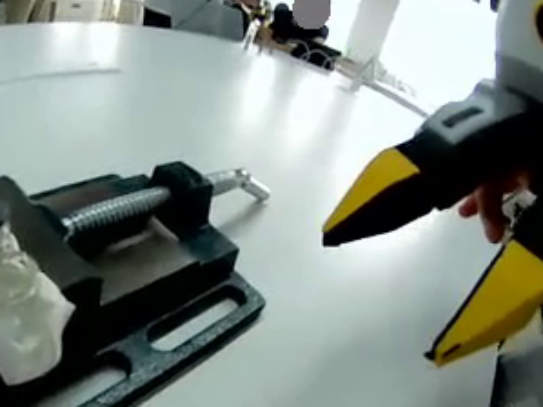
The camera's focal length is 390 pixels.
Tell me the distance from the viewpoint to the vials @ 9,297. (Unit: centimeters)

8.7 centimeters.

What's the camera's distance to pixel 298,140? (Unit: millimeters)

491 millimeters.

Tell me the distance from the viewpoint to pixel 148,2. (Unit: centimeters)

137.8 centimeters.

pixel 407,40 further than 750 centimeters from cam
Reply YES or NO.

NO.

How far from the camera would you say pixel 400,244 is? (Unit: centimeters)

34.5 centimeters.

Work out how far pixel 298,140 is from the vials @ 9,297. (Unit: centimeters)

43.2 centimeters.

